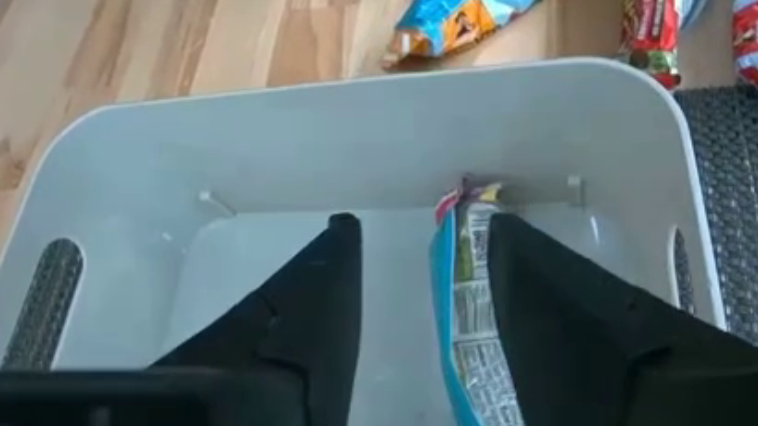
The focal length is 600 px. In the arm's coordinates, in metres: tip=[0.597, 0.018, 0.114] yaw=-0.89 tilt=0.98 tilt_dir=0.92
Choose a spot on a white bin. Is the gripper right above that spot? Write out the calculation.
White bin: pixel (345, 118)
Spot straight below the gripper: (526, 376)
Offset right in the image ≈ -0.037 m
Offset up in the image ≈ 0.066 m
Image right, in the arm's axes = (cos(yaw), sin(yaw)) = (cos(-0.89), sin(-0.89)) = (0.629, -0.777)
Image up, in the arm's axes = (-sin(yaw), cos(yaw)) = (0.777, 0.629)
Move = offset right · image right + offset up · image up = -0.037 · (0.629, -0.777) + 0.066 · (0.777, 0.629) = (0.028, 0.070) m
Target = tip + move = (0.597, 0.018) + (0.028, 0.070) = (0.625, 0.088) m
Distance to move = √(0.028² + 0.070²) = 0.075 m
Lined up (within 0.02 m)? 0.075 ≥ 0.02, so no
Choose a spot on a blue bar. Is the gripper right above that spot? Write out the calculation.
Blue bar: pixel (467, 342)
Spot straight below the gripper: (526, 376)
Offset right in the image ≈ -0.013 m
Offset up in the image ≈ 0.006 m
Image right, in the arm's axes = (cos(yaw), sin(yaw)) = (cos(-0.89), sin(-0.89)) = (0.629, -0.777)
Image up, in the arm's axes = (-sin(yaw), cos(yaw)) = (0.777, 0.629)
Move = offset right · image right + offset up · image up = -0.013 · (0.629, -0.777) + 0.006 · (0.777, 0.629) = (-0.004, 0.014) m
Target = tip + move = (0.597, 0.018) + (-0.004, 0.014) = (0.593, 0.032) m
Distance to move = √((-0.004)² + 0.014²) = 0.015 m
Lined up (within 0.02 m)? 0.015 < 0.02, so yes
